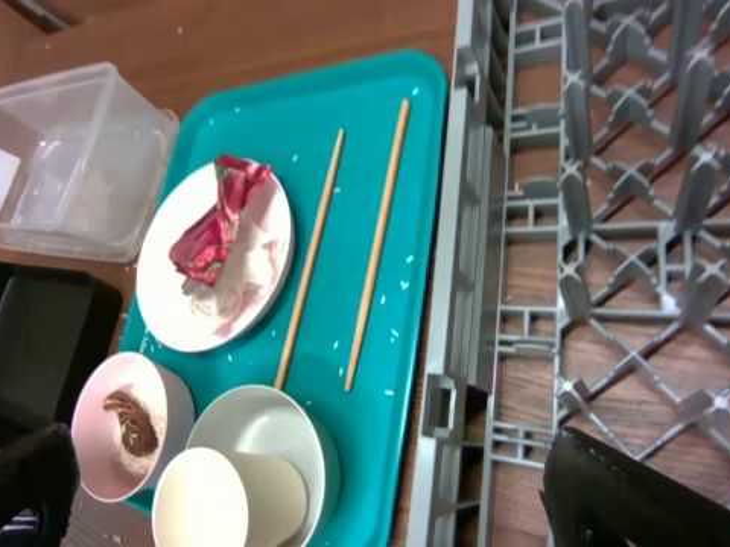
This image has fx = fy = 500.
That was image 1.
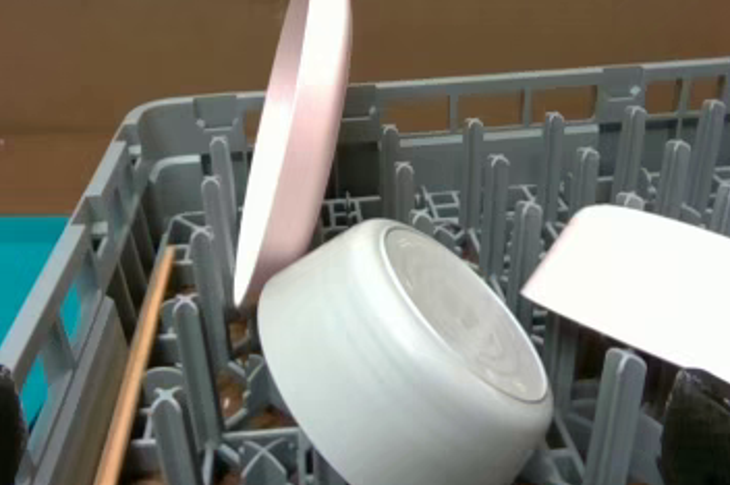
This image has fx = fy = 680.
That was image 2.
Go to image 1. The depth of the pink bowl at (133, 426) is 42.5 centimetres.
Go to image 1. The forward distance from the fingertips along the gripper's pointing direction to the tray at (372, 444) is 18.9 centimetres.
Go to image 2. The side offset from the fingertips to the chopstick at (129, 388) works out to 10.1 centimetres left.
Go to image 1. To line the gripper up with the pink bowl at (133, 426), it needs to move 15.4 centimetres left.
